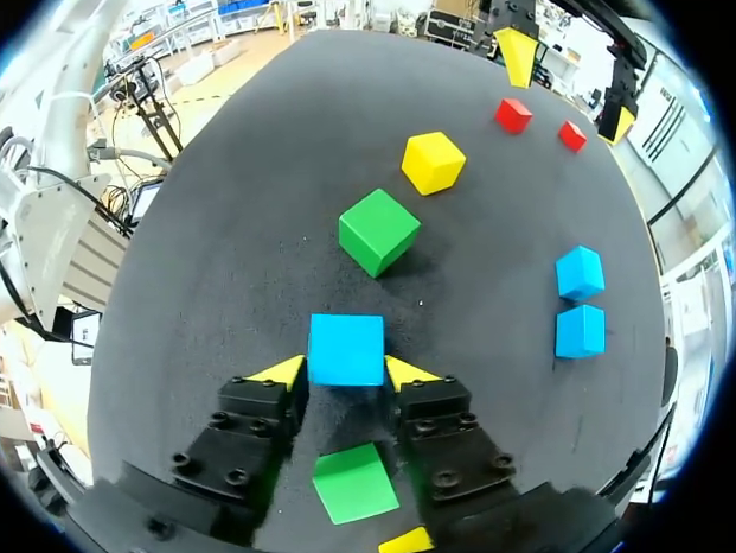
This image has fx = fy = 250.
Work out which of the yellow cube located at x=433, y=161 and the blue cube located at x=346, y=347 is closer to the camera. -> blue cube
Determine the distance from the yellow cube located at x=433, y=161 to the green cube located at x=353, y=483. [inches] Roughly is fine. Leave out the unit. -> 7
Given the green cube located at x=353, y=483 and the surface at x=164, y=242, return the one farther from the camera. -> surface at x=164, y=242
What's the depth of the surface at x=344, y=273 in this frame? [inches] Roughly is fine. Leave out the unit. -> 6
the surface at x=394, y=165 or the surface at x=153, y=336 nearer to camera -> surface at x=153, y=336
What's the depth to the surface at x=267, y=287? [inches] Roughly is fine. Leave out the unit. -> 5
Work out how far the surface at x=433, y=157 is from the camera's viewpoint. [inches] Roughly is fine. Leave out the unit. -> 6
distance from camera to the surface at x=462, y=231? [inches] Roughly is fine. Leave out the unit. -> 6
